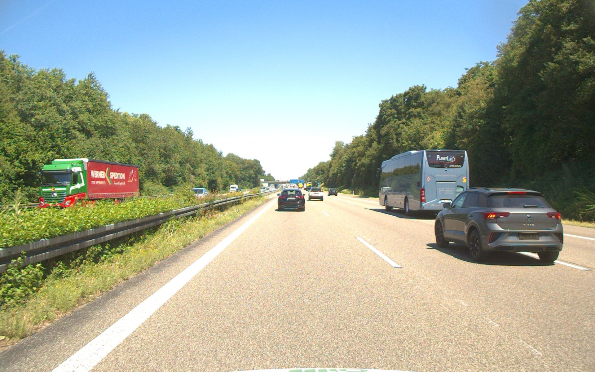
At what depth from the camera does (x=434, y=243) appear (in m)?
14.2

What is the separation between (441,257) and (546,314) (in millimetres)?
5042

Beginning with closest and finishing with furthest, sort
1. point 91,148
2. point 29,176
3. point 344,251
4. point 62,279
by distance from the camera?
1. point 62,279
2. point 344,251
3. point 29,176
4. point 91,148

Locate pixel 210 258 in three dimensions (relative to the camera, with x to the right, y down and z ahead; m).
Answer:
(-1.98, 1.55, 10.77)

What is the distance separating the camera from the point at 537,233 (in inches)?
353

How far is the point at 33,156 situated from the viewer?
1999 inches

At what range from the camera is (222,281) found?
328 inches

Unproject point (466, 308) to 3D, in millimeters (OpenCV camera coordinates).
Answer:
(2108, 1537, 6431)

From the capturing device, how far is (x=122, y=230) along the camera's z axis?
35.8 feet

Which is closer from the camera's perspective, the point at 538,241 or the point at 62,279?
the point at 62,279

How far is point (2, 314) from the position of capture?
5207 millimetres

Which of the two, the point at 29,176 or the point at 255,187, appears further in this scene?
the point at 255,187

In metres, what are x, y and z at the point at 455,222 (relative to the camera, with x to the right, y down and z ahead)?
(3.78, 0.92, 12.37)

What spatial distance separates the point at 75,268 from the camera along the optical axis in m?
8.29

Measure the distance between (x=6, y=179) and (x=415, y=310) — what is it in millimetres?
47527

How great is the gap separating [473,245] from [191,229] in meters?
9.58

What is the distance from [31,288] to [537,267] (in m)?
8.91

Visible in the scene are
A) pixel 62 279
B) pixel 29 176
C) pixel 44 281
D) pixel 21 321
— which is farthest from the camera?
pixel 29 176

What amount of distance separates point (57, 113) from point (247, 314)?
6433 cm

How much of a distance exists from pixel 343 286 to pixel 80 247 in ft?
14.7

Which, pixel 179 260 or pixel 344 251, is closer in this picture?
pixel 179 260

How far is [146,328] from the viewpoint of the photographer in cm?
545

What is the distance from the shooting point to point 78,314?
600 centimetres
